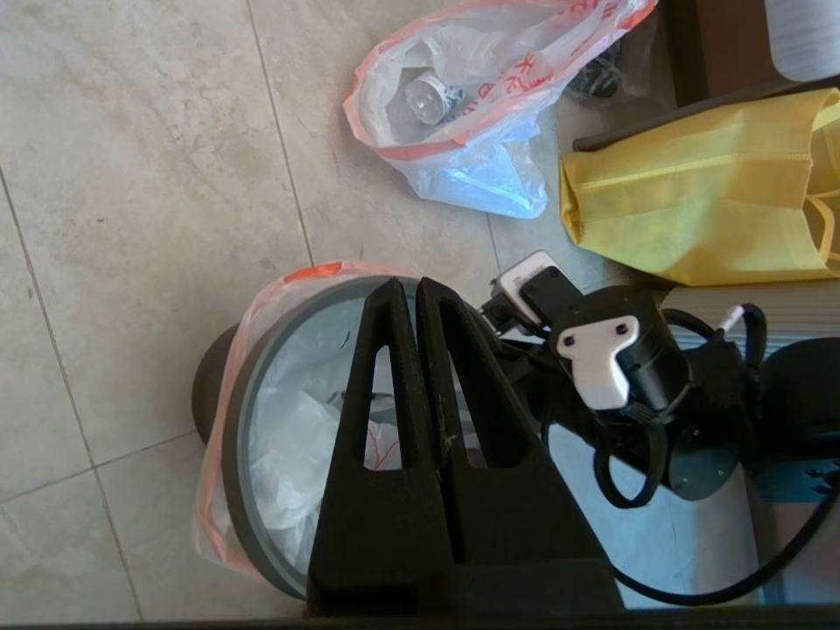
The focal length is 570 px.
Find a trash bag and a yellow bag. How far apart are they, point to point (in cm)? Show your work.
Trash bag: at (479, 64), depth: about 69.7 cm
Yellow bag: at (727, 199), depth: about 75.4 cm
Difference in the image plane: about 37.8 cm
Depth difference = 75.4 - 69.7 = 5.7 cm
Straight-line distance = sqrt(difference in the image plane^2 + depth difference^2) = sqrt(37.8^2 + 5.7^2) = 38.2 cm
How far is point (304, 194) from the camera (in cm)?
72.3
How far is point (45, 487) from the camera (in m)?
0.584
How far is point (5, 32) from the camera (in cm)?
57.6
